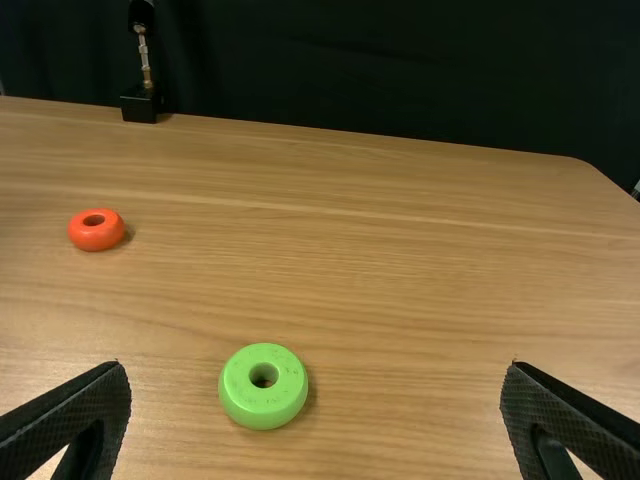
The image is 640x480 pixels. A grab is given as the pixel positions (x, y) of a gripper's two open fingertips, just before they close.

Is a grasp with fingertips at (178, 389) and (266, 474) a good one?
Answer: No

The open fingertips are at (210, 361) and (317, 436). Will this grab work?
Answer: Yes

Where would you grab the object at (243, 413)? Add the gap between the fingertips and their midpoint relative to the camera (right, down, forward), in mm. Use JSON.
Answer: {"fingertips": [[201, 391], [323, 394]], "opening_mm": 74, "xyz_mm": [-31, 93, 237]}

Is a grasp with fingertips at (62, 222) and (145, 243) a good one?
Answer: Yes

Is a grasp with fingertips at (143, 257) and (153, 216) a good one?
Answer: No

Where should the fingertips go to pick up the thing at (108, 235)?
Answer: [[55, 245], [138, 227]]

